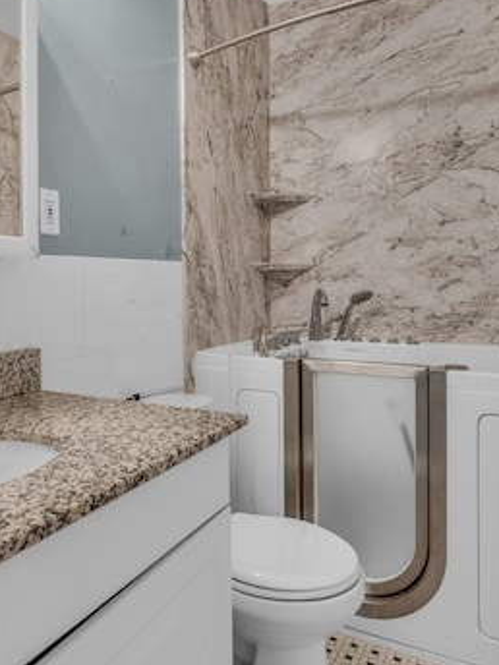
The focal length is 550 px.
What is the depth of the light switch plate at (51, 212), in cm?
149.6
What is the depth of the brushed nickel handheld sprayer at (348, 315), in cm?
256.6
